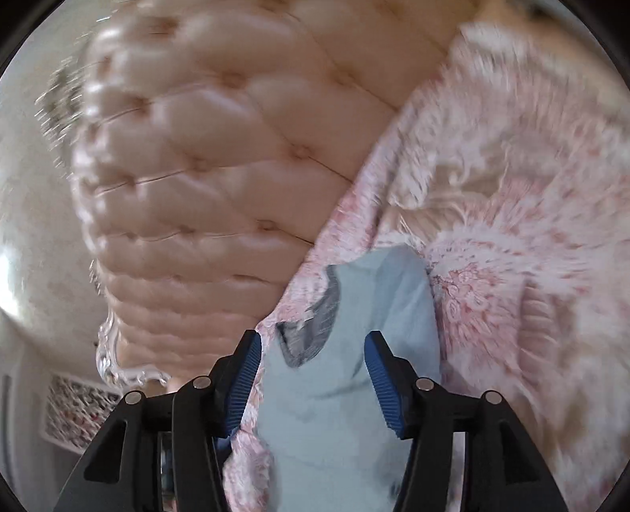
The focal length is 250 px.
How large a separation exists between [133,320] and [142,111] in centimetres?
60.2

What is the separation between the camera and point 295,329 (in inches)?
12.07

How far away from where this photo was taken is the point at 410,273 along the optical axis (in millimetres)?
155

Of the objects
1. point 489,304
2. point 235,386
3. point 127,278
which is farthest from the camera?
point 127,278

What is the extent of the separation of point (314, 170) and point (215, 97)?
182 mm

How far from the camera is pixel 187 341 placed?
0.626m

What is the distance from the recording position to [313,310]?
276 millimetres

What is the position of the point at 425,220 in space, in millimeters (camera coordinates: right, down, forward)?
(85, -28, 176)

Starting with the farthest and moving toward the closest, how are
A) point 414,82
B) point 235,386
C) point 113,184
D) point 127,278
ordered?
point 127,278, point 113,184, point 414,82, point 235,386

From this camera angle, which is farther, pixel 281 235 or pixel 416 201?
pixel 281 235

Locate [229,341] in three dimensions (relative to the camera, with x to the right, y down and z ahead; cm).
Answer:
(-23.7, 23.6, 62.7)

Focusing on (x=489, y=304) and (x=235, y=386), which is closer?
(x=235, y=386)

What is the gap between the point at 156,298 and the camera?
0.501 metres

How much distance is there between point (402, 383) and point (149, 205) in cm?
43.7

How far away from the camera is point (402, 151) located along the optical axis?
0.235m

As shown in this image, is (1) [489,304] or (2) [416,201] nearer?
(1) [489,304]

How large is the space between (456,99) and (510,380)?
0.242m

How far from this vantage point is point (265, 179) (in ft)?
1.156

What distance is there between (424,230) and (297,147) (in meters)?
0.232

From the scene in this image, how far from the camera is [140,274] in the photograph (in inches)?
17.94

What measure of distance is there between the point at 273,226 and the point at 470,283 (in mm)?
338

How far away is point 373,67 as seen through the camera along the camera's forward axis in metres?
0.247

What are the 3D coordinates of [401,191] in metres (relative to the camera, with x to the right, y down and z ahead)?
(0.081, -0.061, 0.215)
